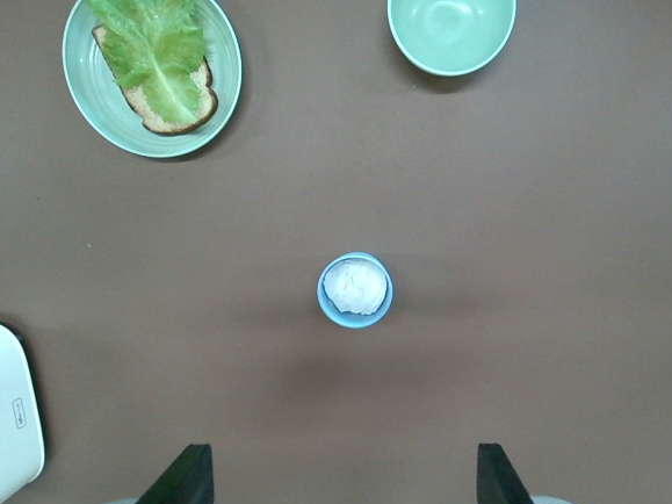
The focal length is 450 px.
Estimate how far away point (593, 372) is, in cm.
60.3
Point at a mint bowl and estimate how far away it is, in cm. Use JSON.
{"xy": [452, 34], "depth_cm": 51.0}
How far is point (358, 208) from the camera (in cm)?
55.9
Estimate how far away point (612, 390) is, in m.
0.608
